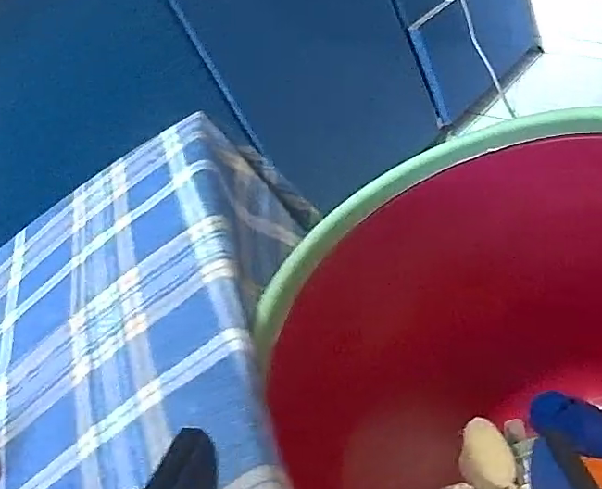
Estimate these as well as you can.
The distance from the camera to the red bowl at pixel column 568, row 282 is 315 mm.
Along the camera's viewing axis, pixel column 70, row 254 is 363 mm out.
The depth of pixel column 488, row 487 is 324 mm.
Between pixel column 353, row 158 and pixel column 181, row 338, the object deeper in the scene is pixel column 353, row 158.
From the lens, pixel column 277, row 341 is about 255 mm away.
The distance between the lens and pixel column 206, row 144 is 379 mm.
